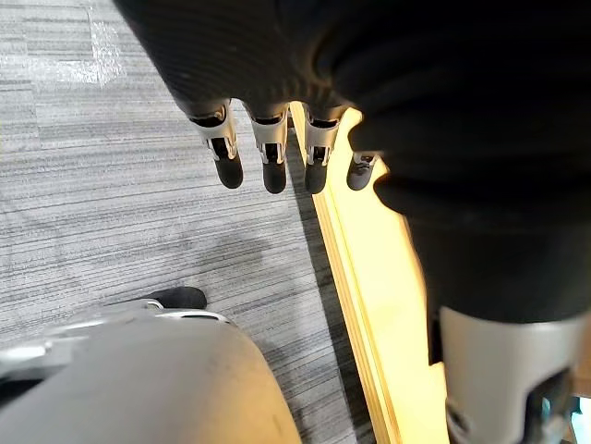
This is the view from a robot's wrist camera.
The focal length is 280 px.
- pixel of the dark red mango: no dark red mango in this image
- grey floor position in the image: column 111, row 213
